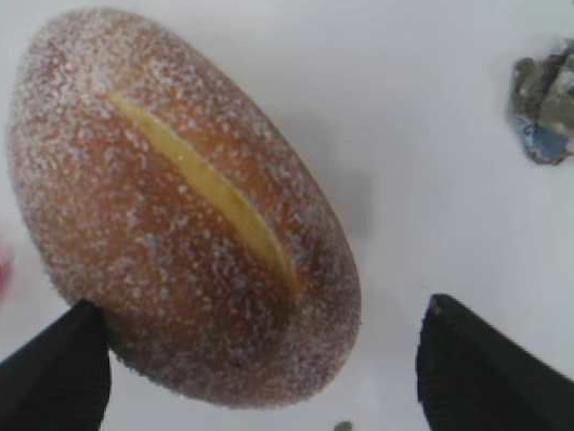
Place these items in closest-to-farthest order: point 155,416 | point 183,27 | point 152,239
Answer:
point 152,239 < point 183,27 < point 155,416

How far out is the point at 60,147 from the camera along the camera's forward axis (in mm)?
106

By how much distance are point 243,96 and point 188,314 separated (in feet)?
0.162

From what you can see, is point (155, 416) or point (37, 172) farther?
point (155, 416)

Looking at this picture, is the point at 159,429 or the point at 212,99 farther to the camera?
the point at 159,429

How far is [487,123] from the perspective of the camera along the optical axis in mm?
162

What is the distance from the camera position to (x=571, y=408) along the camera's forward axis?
3.02 inches

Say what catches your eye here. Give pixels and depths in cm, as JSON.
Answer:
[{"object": "crumb", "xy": [341, 430], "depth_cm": 18.3}]

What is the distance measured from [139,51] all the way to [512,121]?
11.0cm

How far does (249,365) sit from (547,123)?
98mm

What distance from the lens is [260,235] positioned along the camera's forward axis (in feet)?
0.360

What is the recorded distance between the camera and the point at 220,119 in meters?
0.109

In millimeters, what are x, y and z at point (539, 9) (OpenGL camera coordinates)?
(73, 59, -155)

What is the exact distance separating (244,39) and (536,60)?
8.6 centimetres

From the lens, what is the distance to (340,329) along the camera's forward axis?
13.0 centimetres

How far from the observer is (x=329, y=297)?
122 mm

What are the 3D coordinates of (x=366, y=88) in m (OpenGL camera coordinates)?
(0.024, 0.038, -0.159)

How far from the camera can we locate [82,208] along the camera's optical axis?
0.103 meters
